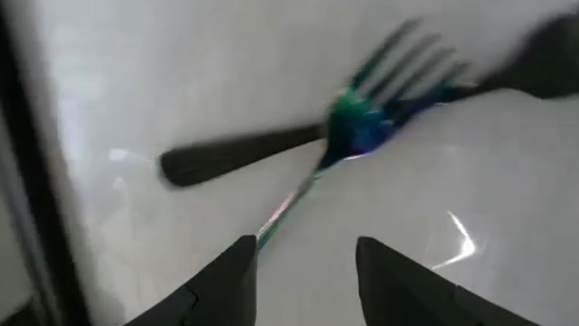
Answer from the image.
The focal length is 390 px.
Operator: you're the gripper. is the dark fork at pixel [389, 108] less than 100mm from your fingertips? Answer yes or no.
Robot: Yes
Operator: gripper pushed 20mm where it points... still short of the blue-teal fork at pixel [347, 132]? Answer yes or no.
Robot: Yes
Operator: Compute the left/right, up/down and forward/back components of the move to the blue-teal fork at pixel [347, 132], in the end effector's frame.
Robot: 17mm right, then 24mm up, then 43mm forward
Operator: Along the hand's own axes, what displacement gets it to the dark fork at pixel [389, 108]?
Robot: 30mm right, then 34mm up, then 38mm forward
